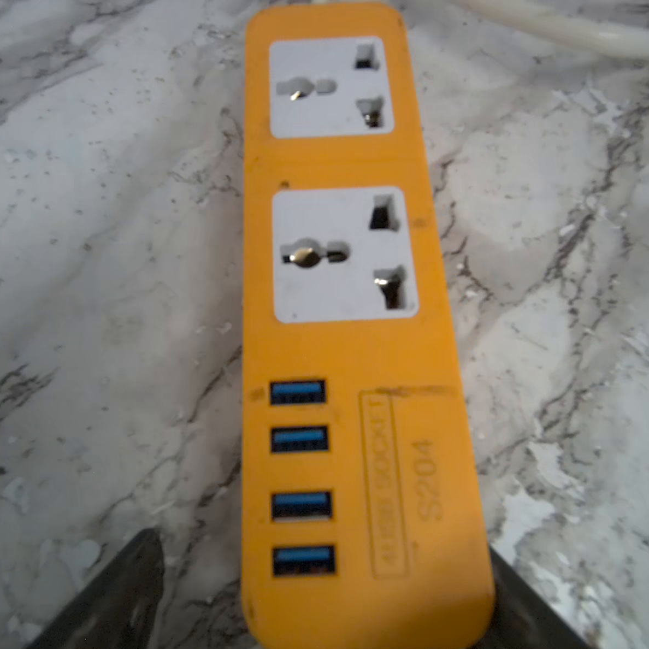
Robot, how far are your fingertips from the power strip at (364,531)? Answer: About 0.033 m.
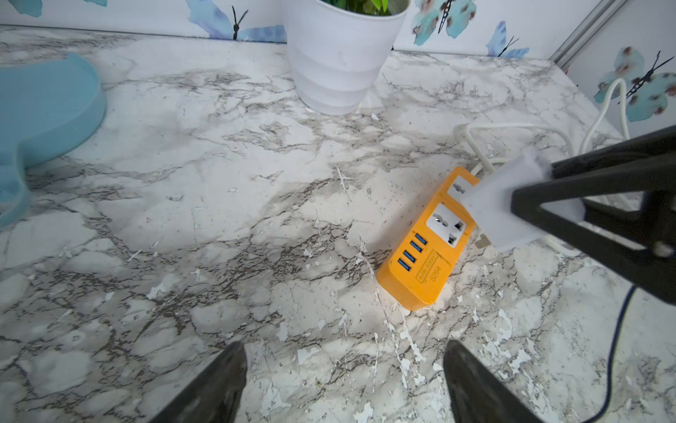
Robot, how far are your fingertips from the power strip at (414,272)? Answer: About 0.125 m.
